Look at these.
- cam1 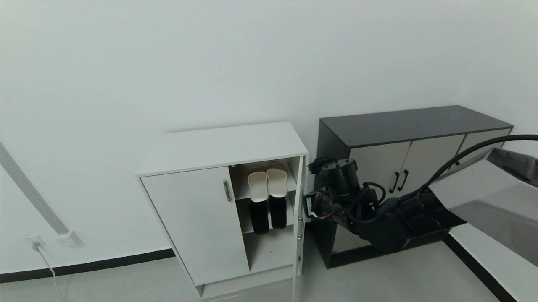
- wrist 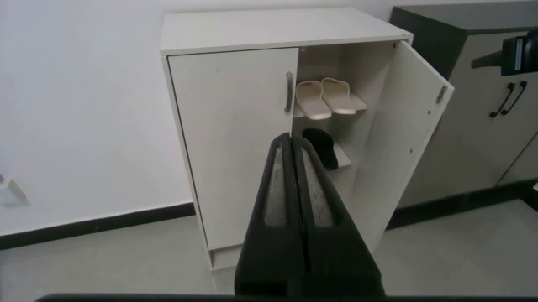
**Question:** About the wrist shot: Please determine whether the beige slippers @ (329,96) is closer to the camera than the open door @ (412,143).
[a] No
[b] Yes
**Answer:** [a]

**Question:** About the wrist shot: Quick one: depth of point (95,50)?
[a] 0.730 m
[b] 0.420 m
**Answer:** [a]

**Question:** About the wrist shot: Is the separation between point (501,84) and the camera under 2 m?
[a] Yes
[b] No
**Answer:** [a]

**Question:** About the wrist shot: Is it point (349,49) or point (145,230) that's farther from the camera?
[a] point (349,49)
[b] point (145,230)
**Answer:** [b]

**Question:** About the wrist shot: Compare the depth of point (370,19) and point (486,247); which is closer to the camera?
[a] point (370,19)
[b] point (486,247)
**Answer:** [a]

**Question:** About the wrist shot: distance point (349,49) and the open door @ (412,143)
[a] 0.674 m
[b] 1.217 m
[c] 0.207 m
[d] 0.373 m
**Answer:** [d]

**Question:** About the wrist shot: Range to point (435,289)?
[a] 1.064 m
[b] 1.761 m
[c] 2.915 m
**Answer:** [a]

